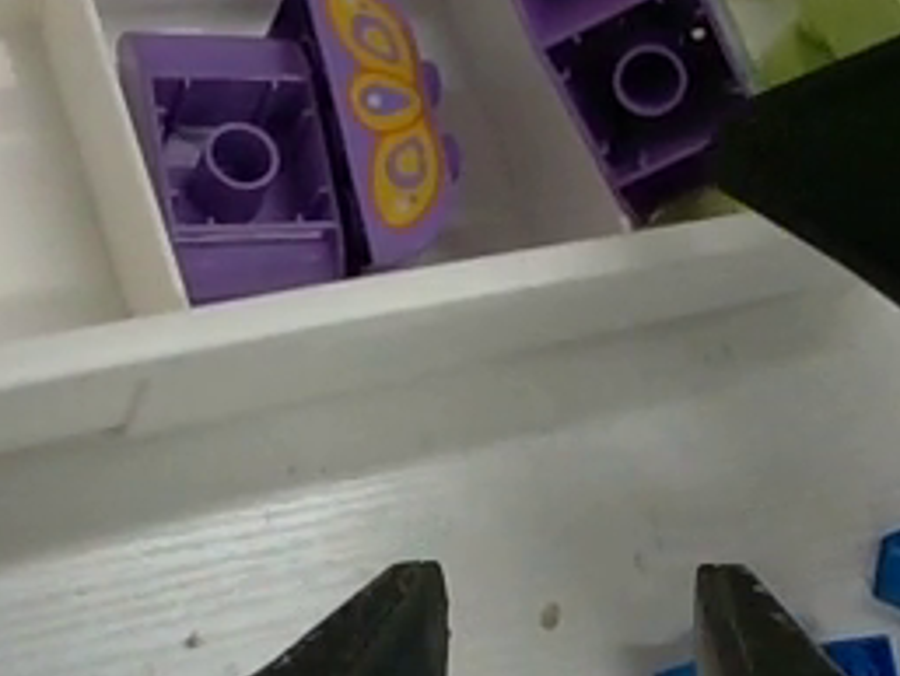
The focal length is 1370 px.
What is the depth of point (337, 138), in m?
0.246
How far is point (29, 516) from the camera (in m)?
0.239
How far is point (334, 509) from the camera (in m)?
0.264
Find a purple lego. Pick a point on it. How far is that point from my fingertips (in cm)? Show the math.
Where the fingertips would meet: pixel (587, 593), depth ≈ 14.9 cm
Purple lego: pixel (628, 29), depth ≈ 24.3 cm
Forward = object depth - fingertip depth = 24.3 - 14.9 = 9.4 cm
Right of the fingertips ≈ 0.4 cm
Down from the fingertips ≈ -9.0 cm
Total distance = √(forward² + right² + down²) = √(9.4² + 0.4² + (-9.0)²) = 13.0 cm
